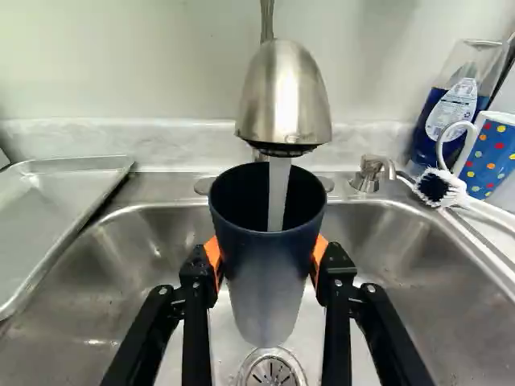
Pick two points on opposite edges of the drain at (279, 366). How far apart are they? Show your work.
Physical size ≈ 10.1 cm
Opposite edges: (241, 366), (301, 366)
Apparent size = 301 - 241 = 60 px
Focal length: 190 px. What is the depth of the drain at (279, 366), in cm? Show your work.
Distance = focal length * physical size / apparent size = 190 * 10.1 / 60 = 32.0 cm
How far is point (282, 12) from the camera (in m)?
0.300
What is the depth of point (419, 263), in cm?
32.7
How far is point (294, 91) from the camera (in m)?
0.091
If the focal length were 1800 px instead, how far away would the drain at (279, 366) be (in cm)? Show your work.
Distance = focal length * physical size / apparent size = 1800 * 10.1 / 60 = 303.0 cm
